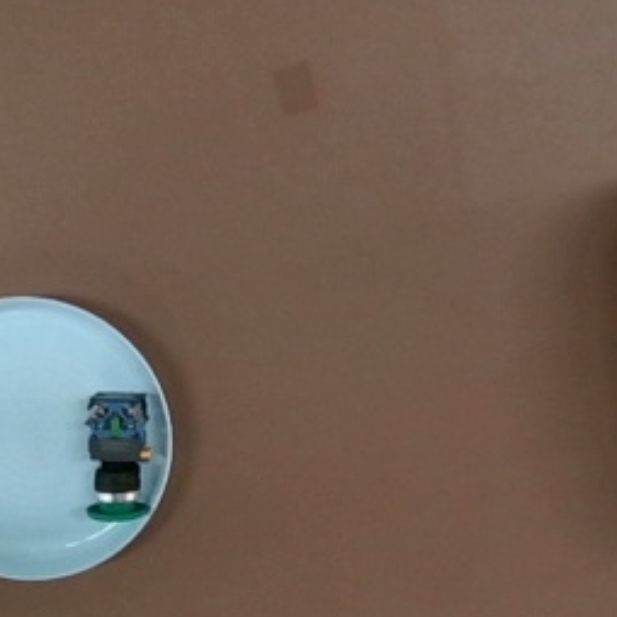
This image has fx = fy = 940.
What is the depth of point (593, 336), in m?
0.611
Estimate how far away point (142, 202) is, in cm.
60.3
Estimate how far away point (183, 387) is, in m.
0.614
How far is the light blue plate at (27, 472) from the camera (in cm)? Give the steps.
Real size: about 18.3 cm
Edges: (27, 297), (27, 579)
Apparent size = 579 - 297 = 282 px
Distance from the camera = focal length * real size / apparent size = 940 * 18.3 / 282 = 61.0 cm
